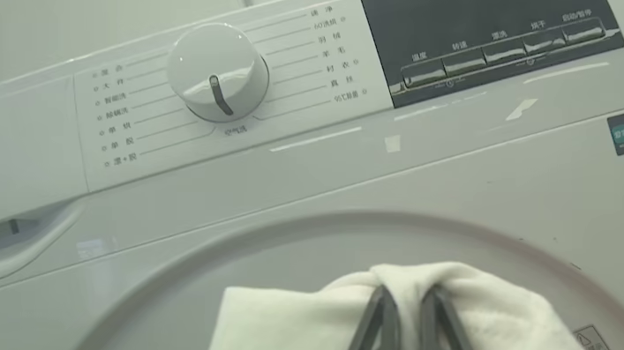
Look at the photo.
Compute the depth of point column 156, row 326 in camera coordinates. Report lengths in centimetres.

About 25.9 centimetres.

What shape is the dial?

The dial is round.

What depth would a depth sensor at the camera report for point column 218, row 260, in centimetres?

Its depth is about 25.6 centimetres.

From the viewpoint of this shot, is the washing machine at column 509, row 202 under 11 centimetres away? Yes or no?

no

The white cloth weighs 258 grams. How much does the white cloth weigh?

258 grams

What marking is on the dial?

The dial has a dark line on it that works as a pointer.

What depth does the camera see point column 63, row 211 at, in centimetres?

It's 26.5 centimetres away.

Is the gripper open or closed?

Mostly closed, pinching cloth

